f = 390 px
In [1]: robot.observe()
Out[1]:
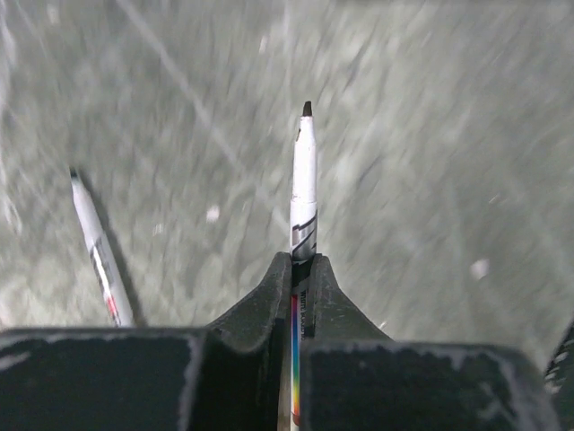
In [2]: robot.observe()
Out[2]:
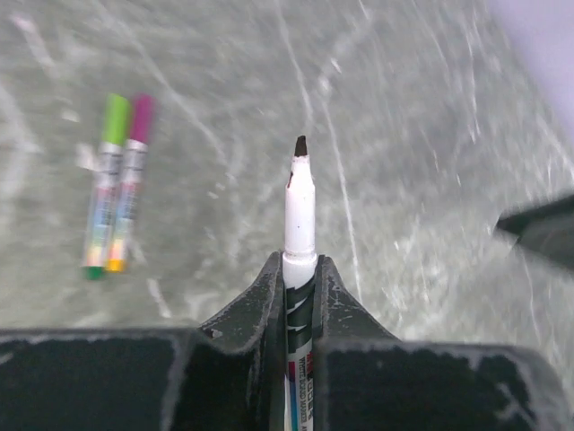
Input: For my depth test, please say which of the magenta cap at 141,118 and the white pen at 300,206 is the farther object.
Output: the magenta cap
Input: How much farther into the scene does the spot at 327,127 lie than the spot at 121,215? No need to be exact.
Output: 9 cm
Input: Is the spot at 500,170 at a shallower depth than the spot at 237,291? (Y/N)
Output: N
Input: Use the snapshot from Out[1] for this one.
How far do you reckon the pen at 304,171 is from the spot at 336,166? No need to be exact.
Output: 9 cm
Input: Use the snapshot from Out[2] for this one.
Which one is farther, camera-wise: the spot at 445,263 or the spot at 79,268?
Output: the spot at 445,263
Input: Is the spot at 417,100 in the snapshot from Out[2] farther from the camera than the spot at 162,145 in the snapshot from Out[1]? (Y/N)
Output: Y
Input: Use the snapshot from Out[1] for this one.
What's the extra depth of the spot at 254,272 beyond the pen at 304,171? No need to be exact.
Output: 9 cm
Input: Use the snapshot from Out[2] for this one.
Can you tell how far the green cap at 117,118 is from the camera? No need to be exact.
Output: 31 cm
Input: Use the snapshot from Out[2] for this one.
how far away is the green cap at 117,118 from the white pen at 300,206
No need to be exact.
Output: 25 cm
